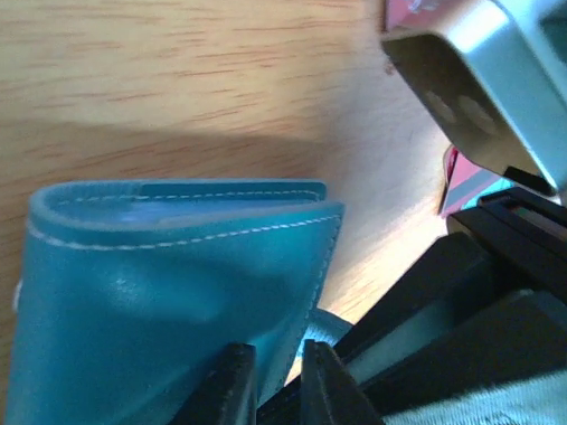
(1) Next: the surface at (128, 26) or the surface at (220, 357), which is closer to the camera? Tell me briefly.
Solution: The surface at (128, 26), by the look of it.
(2) Tell me how far into the scene the surface at (125, 343) sits, measured from the camera. (Unit: inches) Tell me briefly.
Solution: The camera is 2.8 inches from the surface at (125, 343).
(3) depth of the surface at (474, 177)
(Unit: inches) Tell me briefly.
Solution: Depth: 8.5 inches.
(4) Work out how far the surface at (3, 349) is from the camera's viewpoint. (Unit: inches) Tell me briefly.
Solution: About 2.8 inches.
(5) What depth would a depth sensor at the camera report for the surface at (286, 19)? (Unit: inches) Tell me briefly.
Solution: The surface at (286, 19) sits about 3.5 inches away.
(6) Where along the depth axis is the surface at (550, 227), counting from the camera? (Unit: inches) Tell me briefly.
Solution: Depth: 4.3 inches.
(7) For the log: distance between the surface at (128, 26) and the surface at (550, 227)? (Unit: inches) Tell me briefly.
Solution: It comes to 4.1 inches.
